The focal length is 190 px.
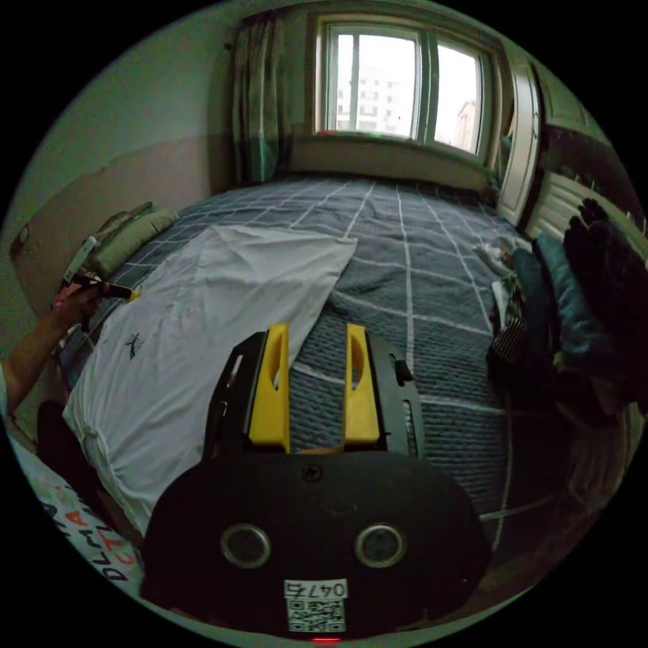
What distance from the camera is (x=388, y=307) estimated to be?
32.6 cm

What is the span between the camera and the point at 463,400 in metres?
0.21

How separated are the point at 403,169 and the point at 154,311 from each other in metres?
1.78

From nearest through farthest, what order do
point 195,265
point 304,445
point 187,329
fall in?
point 304,445, point 187,329, point 195,265

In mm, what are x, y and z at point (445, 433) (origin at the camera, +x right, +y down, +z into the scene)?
(148, 130, 187)

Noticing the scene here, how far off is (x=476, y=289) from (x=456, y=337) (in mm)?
198

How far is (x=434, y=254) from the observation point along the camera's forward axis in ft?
1.51

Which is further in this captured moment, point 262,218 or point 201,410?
point 262,218

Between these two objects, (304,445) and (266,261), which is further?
(266,261)

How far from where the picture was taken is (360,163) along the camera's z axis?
1184mm

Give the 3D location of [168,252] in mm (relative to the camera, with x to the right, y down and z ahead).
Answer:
(-531, -255, 481)

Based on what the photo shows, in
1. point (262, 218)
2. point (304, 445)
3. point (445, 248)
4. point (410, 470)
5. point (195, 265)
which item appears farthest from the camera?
point (262, 218)

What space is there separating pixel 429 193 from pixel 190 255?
162.7 cm

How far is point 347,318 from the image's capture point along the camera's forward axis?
305 mm

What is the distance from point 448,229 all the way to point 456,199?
991 millimetres

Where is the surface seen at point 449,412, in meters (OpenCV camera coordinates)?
(0.162, 0.109, 0.203)

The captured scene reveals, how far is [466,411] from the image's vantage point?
0.20 meters

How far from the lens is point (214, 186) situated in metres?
1.15

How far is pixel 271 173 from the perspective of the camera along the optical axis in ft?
4.07

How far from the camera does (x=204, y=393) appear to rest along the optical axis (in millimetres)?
202

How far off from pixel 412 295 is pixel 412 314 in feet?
0.18

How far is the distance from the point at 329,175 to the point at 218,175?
0.93 metres

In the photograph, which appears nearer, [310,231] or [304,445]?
[304,445]
